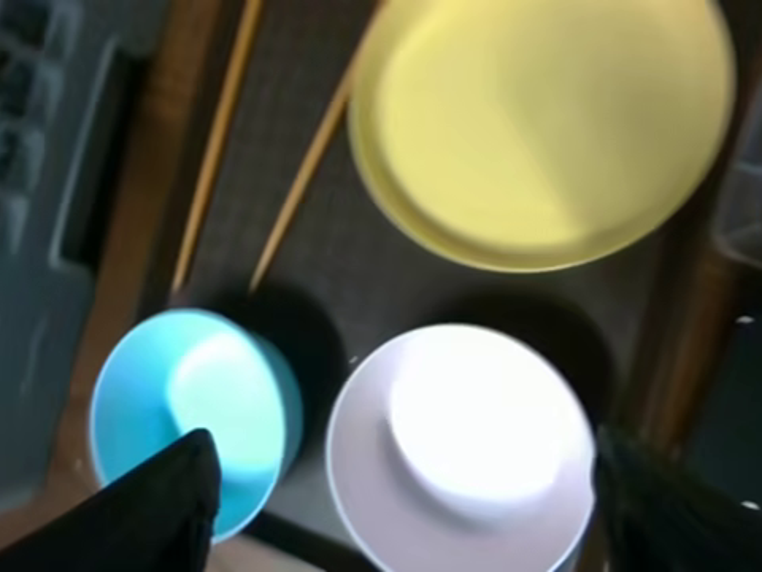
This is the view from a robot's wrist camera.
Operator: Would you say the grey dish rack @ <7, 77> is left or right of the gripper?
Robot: Left
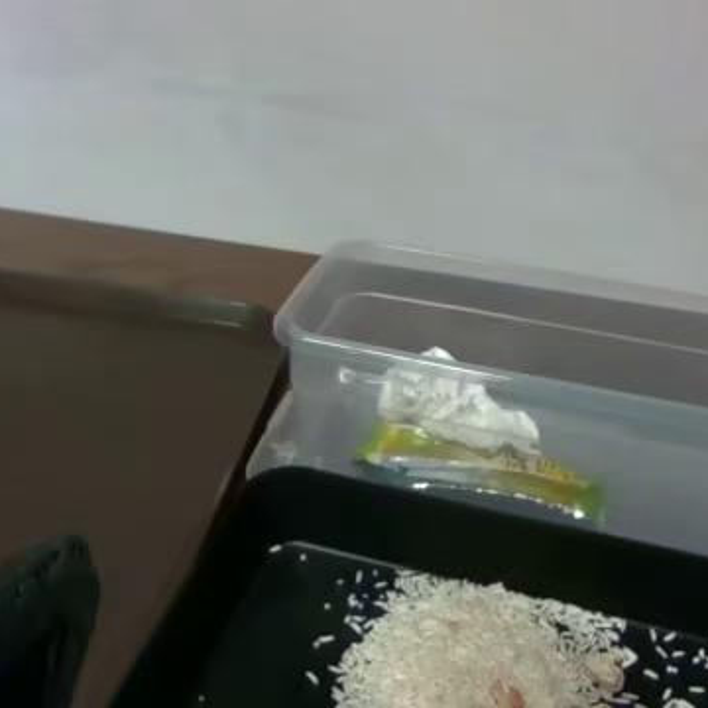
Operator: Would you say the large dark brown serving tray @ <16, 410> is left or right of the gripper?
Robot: Left
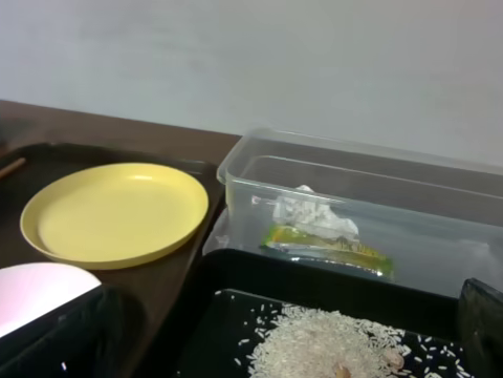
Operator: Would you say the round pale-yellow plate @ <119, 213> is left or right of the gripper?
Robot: Left
